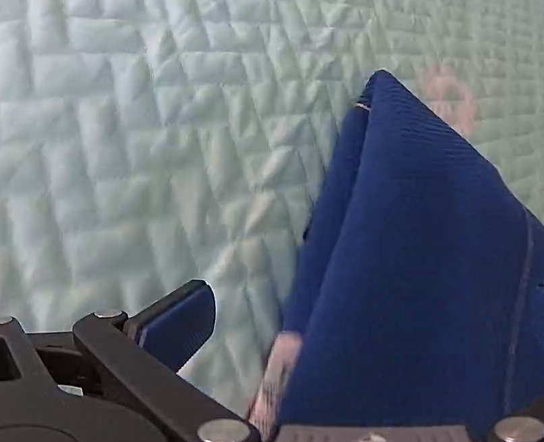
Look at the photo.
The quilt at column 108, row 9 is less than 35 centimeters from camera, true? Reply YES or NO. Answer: YES
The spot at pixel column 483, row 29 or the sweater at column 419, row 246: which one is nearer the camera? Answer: the sweater at column 419, row 246
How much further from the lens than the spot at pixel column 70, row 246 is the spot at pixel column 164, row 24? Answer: 3.8 centimeters
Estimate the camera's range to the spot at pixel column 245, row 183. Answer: 19.1 centimeters
